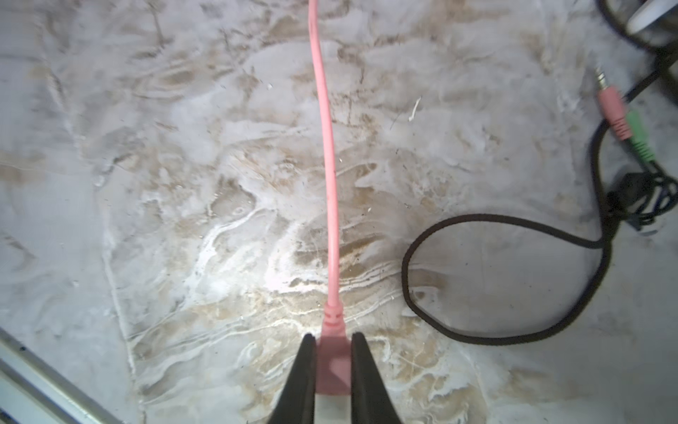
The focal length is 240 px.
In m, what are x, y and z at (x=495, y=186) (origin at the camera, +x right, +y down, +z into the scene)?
(0.116, -0.016, 0.171)

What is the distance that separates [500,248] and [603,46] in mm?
153

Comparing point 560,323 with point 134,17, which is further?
point 134,17

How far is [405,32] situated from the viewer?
0.581ft

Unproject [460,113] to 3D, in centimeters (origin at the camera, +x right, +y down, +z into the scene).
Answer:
(9.2, -6.6, 17.4)

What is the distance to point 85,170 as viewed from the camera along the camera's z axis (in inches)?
7.42

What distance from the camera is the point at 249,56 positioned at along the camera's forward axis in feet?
0.601

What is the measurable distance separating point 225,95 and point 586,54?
26.5 centimetres

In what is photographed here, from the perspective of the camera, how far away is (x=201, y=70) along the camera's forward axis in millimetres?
185

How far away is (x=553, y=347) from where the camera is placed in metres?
0.167

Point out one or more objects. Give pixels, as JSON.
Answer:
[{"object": "thin pink cord", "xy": [327, 147]}]

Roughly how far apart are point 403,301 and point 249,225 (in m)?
0.126

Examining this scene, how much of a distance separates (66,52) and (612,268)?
439 mm

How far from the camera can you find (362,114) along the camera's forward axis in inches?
6.99

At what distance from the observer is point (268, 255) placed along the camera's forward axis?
179mm

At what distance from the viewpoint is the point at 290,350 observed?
17.7 cm
